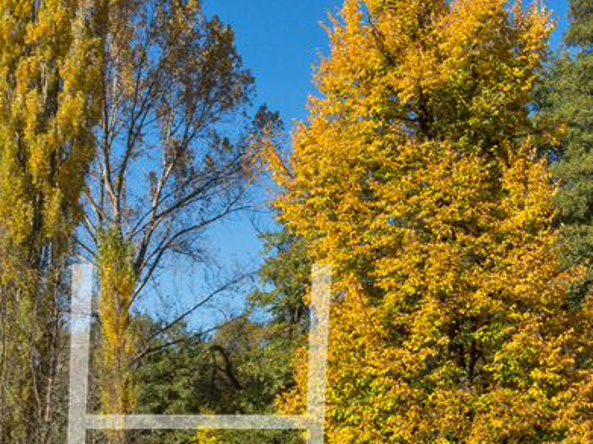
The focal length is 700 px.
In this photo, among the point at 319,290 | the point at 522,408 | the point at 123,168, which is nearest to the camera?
the point at 522,408

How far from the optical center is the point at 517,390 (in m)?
8.57

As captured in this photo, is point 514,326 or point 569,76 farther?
point 569,76

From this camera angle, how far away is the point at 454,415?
8365mm

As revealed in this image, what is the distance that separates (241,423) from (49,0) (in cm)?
1178

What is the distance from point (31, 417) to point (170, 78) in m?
10.6

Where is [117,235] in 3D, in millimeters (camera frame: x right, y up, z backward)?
(-4320, -343, -17245)

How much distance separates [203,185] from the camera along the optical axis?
20.8m

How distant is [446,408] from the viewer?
27.8 feet

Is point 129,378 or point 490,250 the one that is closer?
point 490,250

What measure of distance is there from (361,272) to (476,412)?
2.51m

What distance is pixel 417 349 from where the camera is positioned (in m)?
8.85

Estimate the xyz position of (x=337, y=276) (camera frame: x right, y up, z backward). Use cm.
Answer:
(60, -79, -995)

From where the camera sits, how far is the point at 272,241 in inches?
829

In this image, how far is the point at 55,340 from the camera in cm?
1470

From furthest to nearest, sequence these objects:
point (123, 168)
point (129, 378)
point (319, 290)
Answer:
point (123, 168) > point (129, 378) > point (319, 290)

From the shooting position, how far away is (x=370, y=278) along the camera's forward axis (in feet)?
32.7

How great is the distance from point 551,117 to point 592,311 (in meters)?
3.37

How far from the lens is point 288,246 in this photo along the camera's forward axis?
20706 millimetres

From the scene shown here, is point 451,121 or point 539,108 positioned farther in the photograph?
point 539,108

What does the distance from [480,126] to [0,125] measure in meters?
10.6

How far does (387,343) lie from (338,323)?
692 mm

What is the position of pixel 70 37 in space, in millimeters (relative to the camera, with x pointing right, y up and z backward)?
(-5409, 4448, -17279)
